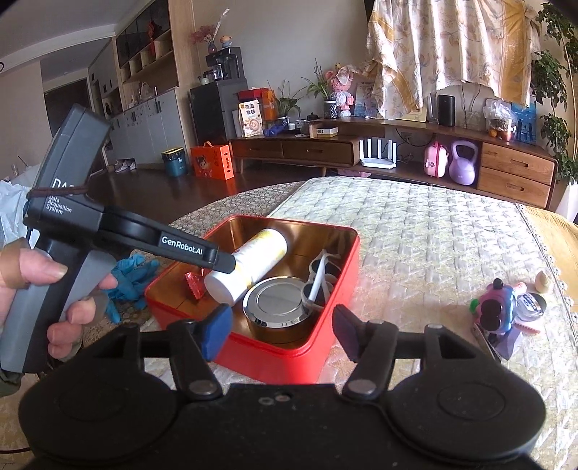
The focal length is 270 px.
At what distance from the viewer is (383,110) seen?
1.58 meters

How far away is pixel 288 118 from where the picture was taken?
2104 millimetres

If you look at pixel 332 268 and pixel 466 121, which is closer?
pixel 332 268

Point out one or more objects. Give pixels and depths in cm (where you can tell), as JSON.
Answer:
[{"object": "white-and-yellow bottle", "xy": [249, 266], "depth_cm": 29.8}, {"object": "blue-purple toy", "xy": [497, 302], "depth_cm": 19.3}, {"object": "round silver-lidded tin", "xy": [276, 300], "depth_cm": 26.5}, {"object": "red snack packet", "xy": [193, 284], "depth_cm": 31.1}, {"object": "red tin box", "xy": [289, 356], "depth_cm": 17.8}, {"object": "shell", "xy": [542, 280]}]

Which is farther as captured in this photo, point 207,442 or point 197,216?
point 197,216

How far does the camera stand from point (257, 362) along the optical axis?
0.20m

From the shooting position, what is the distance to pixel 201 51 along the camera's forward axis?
86.54 inches

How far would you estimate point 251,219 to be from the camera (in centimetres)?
36.5

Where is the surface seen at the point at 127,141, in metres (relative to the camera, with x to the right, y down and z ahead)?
(-2.468, -1.658, 3.498)

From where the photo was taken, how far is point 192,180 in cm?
246.1

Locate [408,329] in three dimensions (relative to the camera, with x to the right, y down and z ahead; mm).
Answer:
(127, 85, 246)

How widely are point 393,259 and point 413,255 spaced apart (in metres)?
0.03

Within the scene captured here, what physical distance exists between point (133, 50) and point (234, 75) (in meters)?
1.90

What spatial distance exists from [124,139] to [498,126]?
182.76 inches

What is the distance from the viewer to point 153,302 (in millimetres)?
237

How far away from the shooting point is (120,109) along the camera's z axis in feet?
11.05

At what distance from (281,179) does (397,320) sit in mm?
1910

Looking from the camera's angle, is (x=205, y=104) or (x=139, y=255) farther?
(x=205, y=104)
